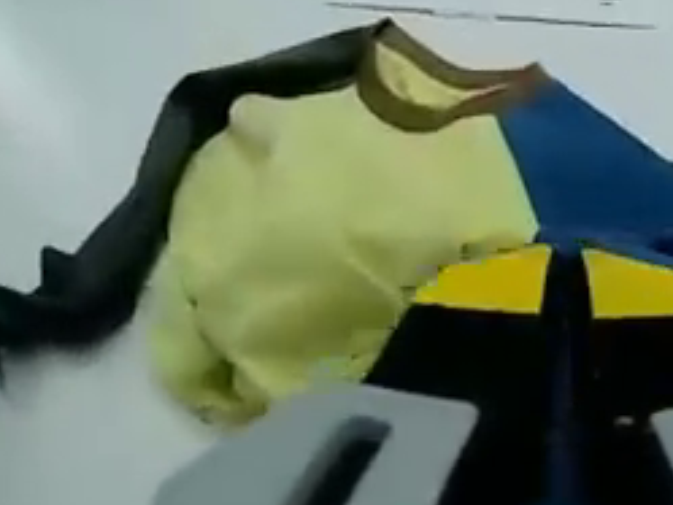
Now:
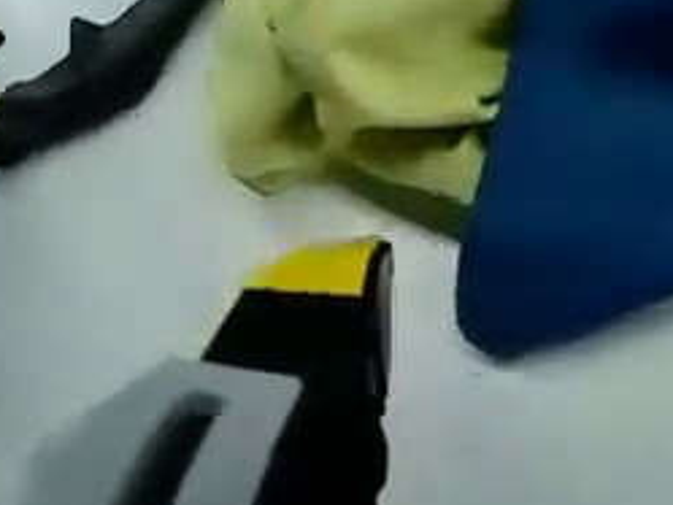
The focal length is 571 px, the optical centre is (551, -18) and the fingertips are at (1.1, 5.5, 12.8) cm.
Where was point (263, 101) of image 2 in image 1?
[193, 358]
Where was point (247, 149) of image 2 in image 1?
[186, 388]
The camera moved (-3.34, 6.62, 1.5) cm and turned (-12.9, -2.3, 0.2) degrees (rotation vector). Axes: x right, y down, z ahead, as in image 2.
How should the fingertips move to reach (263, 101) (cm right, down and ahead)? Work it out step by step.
In image 1: (193, 358)
Lens distortion: too large to triangulate
Depth by eye ≈ 16.4 cm
Right of the camera ≈ -9.3 cm
Down from the camera ≈ 3.8 cm
From the fingertips = (right, down, depth) - fingertips = (-9.3, 3.8, 16.4) - (1.1, 5.5, 12.8) = (-10.4, -1.7, 3.6) cm
Between the fingers? no
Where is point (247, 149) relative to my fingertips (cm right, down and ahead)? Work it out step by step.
In image 1: (186, 388)
Lens distortion: too large to triangulate
Depth by eye ≈ 16.5 cm
Right of the camera ≈ -10.1 cm
Down from the camera ≈ 5.6 cm
From the fingertips = (right, down, depth) - fingertips = (-10.1, 5.6, 16.5) - (1.1, 5.5, 12.8) = (-11.2, 0.1, 3.7) cm
Between the fingers? no
